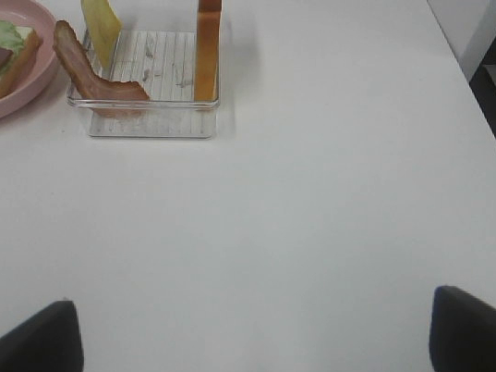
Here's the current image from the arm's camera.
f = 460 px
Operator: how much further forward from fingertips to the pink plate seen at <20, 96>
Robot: Roughly 34cm
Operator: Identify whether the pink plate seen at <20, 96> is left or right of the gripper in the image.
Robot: Left
